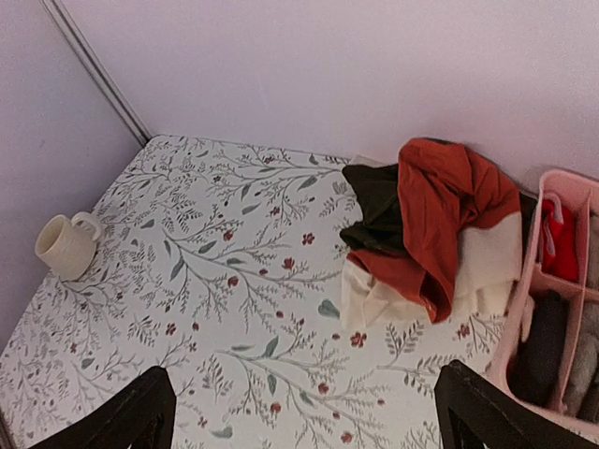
From the fingertips, the distance to the red cloth at <452, 191> comes to two hundred ninety-nine millimetres.
To be in line with the pink tray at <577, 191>, the fingertips should slide two hundred eighty-six millimetres to the right.
Depth-wise, along the approach, the pink tray lies in front of the fingers by one hundred seventy-one millimetres.
